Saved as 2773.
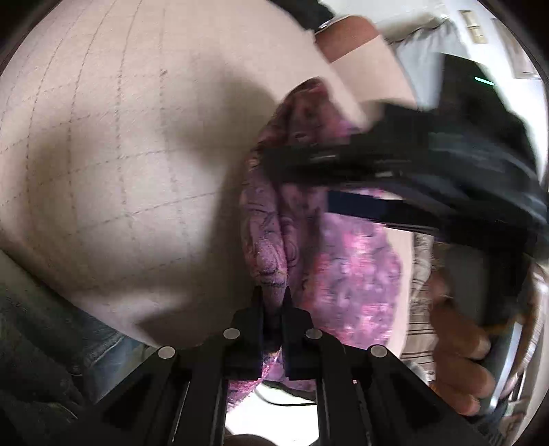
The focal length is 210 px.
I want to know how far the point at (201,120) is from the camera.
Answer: 13.7cm
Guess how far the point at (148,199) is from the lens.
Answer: 11.0cm
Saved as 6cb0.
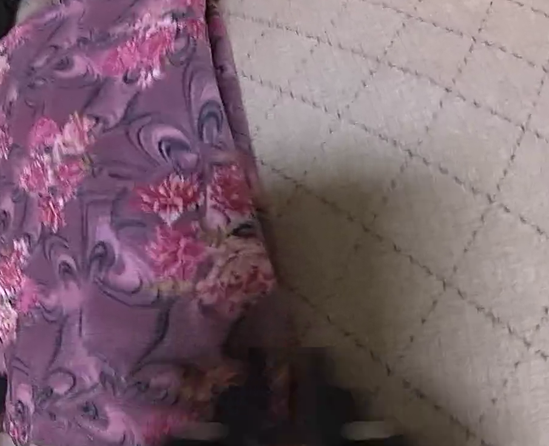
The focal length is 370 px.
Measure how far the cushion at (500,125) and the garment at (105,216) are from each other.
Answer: 16.8cm
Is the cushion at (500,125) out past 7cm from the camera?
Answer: yep
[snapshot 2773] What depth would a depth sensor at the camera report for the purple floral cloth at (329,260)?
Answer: 19.6cm
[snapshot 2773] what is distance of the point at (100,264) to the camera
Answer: 8.7cm
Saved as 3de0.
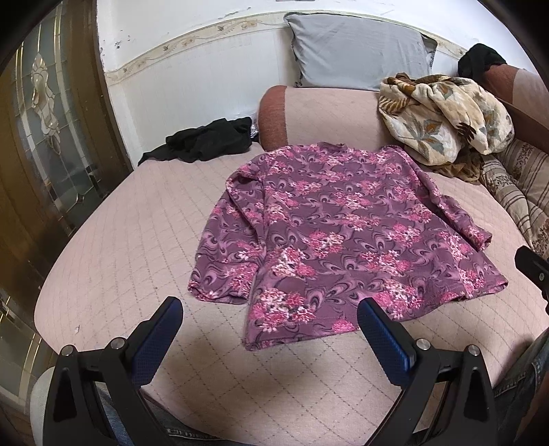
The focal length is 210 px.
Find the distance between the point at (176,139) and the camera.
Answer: 61.9cm
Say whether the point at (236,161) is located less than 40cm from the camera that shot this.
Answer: nope
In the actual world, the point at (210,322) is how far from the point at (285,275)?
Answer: 10.1cm
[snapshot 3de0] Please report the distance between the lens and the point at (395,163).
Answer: 41.9cm
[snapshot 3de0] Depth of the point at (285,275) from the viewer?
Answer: 23.5cm
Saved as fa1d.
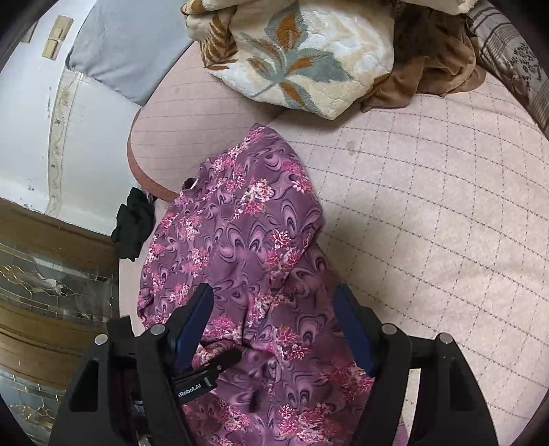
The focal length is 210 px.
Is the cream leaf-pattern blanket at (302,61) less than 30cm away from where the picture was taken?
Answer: yep
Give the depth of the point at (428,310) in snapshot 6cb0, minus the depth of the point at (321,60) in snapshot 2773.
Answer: -27.1cm
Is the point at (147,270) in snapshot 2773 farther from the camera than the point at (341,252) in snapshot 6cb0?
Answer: nope
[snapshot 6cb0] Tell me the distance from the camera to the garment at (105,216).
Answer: 15.5cm
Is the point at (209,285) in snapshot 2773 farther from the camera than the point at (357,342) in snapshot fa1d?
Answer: yep
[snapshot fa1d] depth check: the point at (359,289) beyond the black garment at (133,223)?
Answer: nope
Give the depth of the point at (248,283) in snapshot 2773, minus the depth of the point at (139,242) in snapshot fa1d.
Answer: -41.9cm
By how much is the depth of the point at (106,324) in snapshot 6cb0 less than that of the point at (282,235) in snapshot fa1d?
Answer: 9.0cm
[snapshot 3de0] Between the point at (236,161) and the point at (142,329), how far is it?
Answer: 52.9cm
